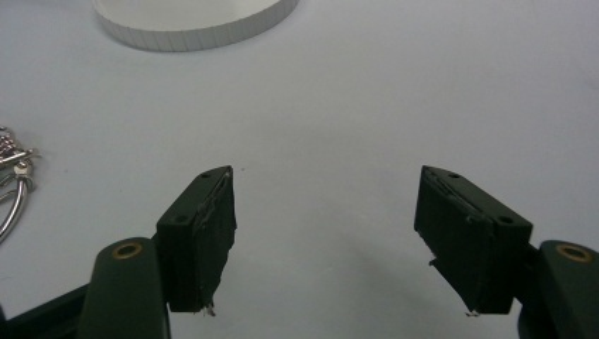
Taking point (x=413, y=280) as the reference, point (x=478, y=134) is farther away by 42 millimeters.
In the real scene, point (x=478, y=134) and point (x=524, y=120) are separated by 31 millimeters, point to point.
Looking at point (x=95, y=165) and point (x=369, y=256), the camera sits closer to point (x=369, y=256).
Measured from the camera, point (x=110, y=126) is 177 millimeters away.
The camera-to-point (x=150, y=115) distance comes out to 181 millimeters.
